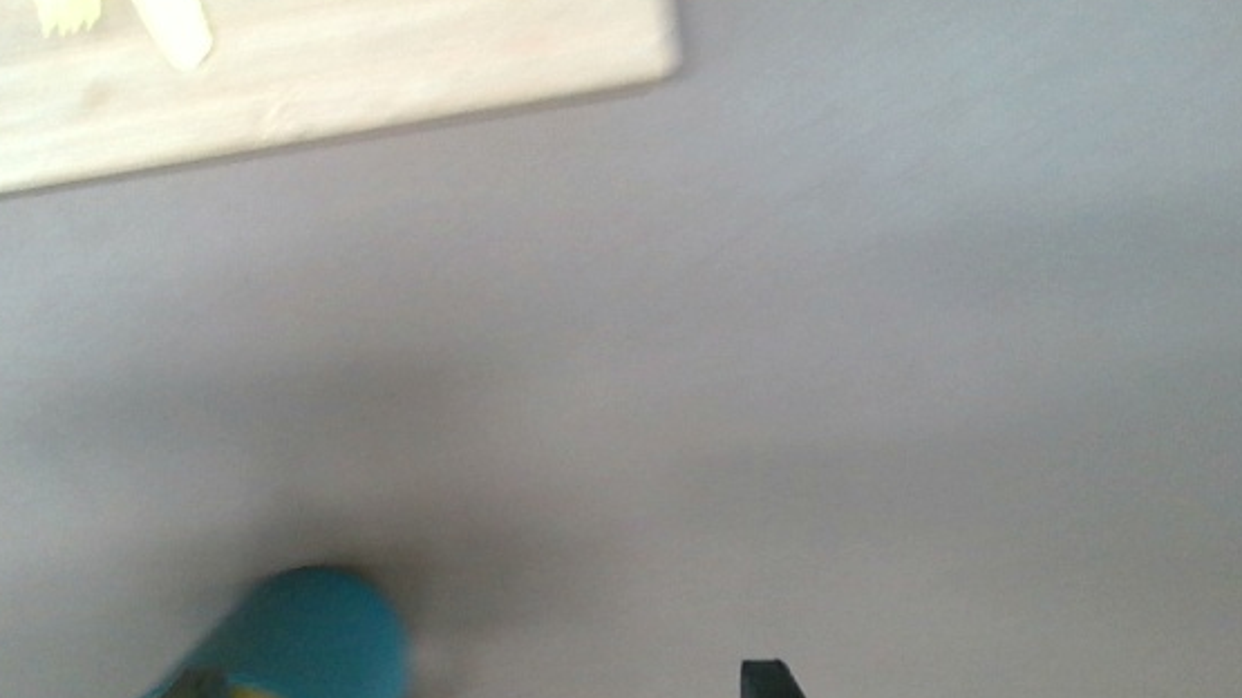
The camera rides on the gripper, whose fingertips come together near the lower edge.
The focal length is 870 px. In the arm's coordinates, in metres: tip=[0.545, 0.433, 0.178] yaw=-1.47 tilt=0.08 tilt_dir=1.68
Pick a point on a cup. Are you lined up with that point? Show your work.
Cup: at (307, 652)
Spot straight below the gripper: (550, 460)
Error right in the image ~ -0.078 m
Error up in the image ~ -0.051 m
Image right, in the arm's axes = (cos(yaw), sin(yaw)) = (cos(-1.47), sin(-1.47)) = (0.101, -0.995)
Image up, in the arm's axes = (-sin(yaw), cos(yaw)) = (0.995, 0.101)
Move = error right * image right + error up * image up = -0.078 * (0.101, -0.995) + (-0.051) * (0.995, 0.101) = (-0.059, 0.072) m
Target = tip + move = (0.545, 0.433) + (-0.059, 0.072) = (0.486, 0.505) m
Distance to move = sqrt((-0.059)**2 + 0.072**2) = 0.093 m
Lined up (within 0.02 m)? 0.093 >= 0.02, so no
